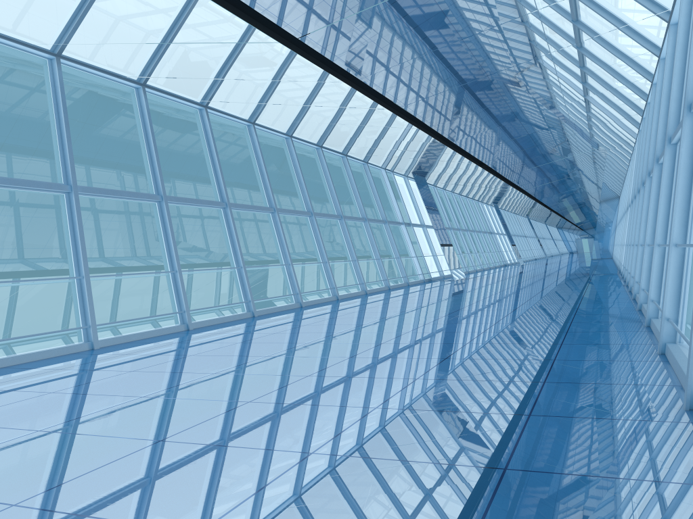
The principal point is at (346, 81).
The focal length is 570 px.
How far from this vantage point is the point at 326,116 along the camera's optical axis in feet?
40.0

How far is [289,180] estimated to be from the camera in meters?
39.9

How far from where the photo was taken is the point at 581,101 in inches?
517

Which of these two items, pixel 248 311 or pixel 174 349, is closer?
pixel 174 349

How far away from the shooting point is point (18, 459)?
10.6 ft

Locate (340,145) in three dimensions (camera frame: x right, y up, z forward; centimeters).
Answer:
(-17, -194, 1725)

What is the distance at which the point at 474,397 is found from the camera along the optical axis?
4.02m

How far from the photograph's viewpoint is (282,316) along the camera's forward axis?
10945 mm

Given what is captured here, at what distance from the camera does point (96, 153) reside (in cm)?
4959

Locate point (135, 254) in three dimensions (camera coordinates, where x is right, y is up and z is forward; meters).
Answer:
(-16.56, -13.58, 44.87)

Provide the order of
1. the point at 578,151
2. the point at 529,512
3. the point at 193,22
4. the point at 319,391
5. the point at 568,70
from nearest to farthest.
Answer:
the point at 529,512 → the point at 319,391 → the point at 193,22 → the point at 568,70 → the point at 578,151

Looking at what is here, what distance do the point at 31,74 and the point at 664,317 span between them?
190 ft

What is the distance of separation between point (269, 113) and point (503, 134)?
594 centimetres

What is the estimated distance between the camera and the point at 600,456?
2764 mm

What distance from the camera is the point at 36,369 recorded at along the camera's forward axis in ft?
20.7

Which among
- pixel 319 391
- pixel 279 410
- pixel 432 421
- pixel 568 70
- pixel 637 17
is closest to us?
pixel 432 421

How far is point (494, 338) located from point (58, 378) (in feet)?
15.4

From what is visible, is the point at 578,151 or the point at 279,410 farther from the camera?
the point at 578,151

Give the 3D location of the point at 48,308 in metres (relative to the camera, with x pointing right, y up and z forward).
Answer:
(-24.20, -18.48, 46.51)

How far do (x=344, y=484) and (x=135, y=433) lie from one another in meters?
1.70

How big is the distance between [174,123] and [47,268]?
1610 cm

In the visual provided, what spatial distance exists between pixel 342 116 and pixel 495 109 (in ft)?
10.5
